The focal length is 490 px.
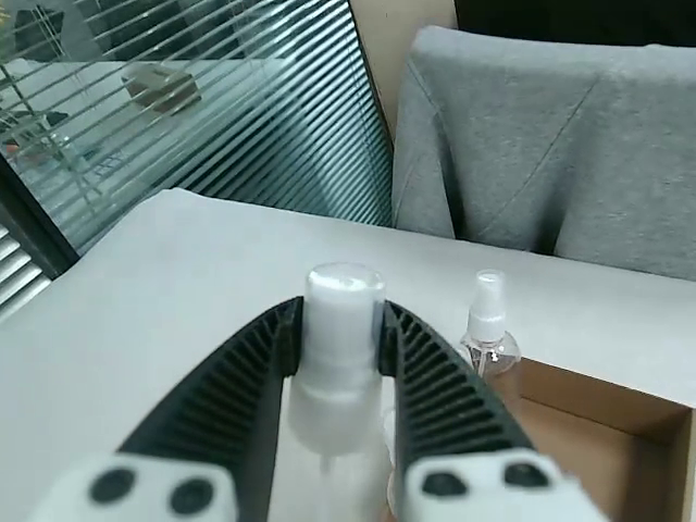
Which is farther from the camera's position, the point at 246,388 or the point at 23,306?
the point at 23,306

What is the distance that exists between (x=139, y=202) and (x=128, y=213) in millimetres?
32

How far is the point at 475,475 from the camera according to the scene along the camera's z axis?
2.93 inches

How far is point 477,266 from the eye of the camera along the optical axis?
57.1 centimetres

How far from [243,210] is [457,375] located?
686 millimetres

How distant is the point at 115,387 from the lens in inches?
20.80

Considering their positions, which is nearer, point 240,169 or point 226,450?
point 226,450

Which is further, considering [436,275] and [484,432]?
[436,275]

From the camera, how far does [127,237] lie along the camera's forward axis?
0.76 m

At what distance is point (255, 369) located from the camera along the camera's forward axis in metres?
0.11

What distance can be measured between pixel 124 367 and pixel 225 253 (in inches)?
7.77

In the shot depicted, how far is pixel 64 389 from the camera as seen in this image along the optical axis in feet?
1.78

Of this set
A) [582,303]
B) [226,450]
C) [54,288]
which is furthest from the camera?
[54,288]

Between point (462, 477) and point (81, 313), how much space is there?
2.216 feet

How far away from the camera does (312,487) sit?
1.342 feet

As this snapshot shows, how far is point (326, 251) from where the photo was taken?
645 millimetres

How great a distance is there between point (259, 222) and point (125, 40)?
347mm

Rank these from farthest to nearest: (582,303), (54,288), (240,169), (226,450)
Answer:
(240,169)
(54,288)
(582,303)
(226,450)

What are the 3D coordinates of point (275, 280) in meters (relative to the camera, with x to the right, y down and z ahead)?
(-0.104, 0.024, 0.620)

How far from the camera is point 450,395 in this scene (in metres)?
0.10

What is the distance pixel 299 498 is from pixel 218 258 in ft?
1.20

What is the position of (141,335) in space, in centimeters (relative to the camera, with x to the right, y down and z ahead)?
(-25.6, 8.8, 58.4)

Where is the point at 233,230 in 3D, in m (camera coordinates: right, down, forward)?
(-0.182, -0.046, 0.717)
